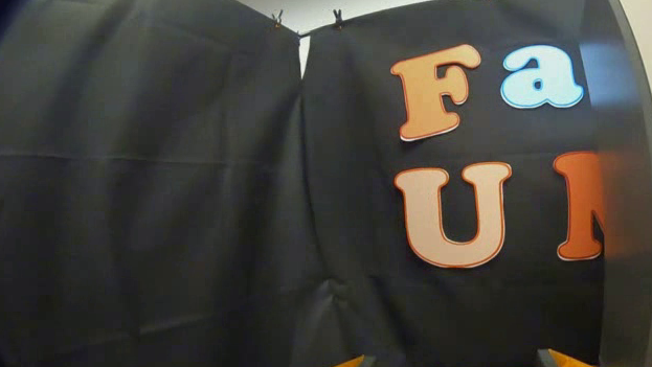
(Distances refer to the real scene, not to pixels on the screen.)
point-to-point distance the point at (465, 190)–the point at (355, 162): 37.2 cm.
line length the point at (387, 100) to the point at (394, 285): 67.3 cm.
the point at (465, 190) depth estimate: 86.4 cm.
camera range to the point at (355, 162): 107.8 cm.
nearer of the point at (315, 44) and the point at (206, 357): The point at (206, 357).
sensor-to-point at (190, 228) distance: 74.0 cm.
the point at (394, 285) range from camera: 98.4 cm.
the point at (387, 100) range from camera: 105.2 cm.
